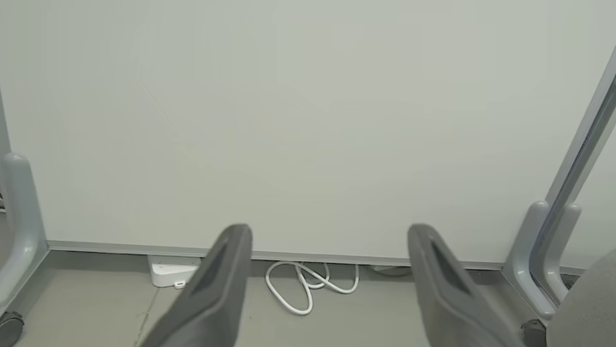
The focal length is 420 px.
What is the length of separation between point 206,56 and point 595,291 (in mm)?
653

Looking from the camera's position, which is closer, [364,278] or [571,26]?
[571,26]

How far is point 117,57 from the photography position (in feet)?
2.081

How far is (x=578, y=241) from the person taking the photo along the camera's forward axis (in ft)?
2.835

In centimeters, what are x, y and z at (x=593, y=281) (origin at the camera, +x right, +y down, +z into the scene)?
(41.0, 15.4, 55.3)

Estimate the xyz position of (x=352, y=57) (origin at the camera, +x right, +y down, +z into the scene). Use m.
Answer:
(0.070, -0.178, 0.656)

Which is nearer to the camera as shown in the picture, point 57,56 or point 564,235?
point 57,56

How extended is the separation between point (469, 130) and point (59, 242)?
29.67 inches

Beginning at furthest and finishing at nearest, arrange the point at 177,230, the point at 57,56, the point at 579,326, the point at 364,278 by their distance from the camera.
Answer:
1. the point at 364,278
2. the point at 177,230
3. the point at 57,56
4. the point at 579,326

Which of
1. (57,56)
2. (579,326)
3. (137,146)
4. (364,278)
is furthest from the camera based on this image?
(364,278)

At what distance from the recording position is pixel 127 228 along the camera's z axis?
2.504ft

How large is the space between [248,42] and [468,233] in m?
0.553

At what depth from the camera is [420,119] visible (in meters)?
0.708

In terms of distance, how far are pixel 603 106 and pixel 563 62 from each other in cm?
13.5

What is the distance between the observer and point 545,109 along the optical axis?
0.716 metres

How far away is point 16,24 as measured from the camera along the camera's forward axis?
60.5cm

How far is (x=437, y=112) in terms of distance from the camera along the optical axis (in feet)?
2.315

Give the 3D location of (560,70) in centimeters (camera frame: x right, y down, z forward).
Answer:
(42.9, -17.6, 68.6)

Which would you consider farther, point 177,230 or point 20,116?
point 177,230

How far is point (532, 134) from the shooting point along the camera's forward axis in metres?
0.737

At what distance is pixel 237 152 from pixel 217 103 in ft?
0.284

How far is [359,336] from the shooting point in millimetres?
744

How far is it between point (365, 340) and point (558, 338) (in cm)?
31.9
